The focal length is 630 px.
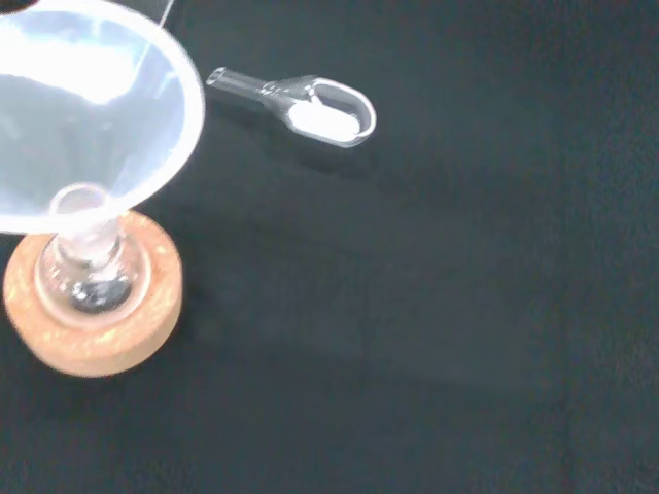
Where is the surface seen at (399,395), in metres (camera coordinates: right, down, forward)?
(0.036, 0.079, 0.337)

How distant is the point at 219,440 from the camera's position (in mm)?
311

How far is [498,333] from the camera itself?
365 millimetres

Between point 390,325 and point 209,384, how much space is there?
104 mm

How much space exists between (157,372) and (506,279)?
20.8 cm

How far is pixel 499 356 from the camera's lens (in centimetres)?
35.9

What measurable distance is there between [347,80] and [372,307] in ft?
0.539

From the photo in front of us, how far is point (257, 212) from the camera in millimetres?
371

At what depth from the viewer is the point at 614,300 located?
39.0 cm

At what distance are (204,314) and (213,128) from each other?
12.3 centimetres

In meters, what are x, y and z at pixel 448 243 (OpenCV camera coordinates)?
(0.071, -0.003, 0.385)

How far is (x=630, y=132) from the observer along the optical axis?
0.455 m

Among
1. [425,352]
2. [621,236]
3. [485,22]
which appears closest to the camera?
[425,352]

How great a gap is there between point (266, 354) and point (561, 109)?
0.279 m

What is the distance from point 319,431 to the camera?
32.2 centimetres

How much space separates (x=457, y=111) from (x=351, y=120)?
0.083 m

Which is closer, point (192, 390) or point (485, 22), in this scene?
point (192, 390)

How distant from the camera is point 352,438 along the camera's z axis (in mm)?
323

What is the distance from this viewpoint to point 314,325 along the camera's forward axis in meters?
0.346

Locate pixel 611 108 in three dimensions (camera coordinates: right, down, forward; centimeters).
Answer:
(20.3, -10.2, 46.3)

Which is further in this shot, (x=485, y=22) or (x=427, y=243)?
(x=485, y=22)

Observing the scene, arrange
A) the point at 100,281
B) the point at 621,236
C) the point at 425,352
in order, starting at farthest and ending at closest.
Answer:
1. the point at 621,236
2. the point at 425,352
3. the point at 100,281

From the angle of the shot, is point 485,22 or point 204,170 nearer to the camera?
point 204,170
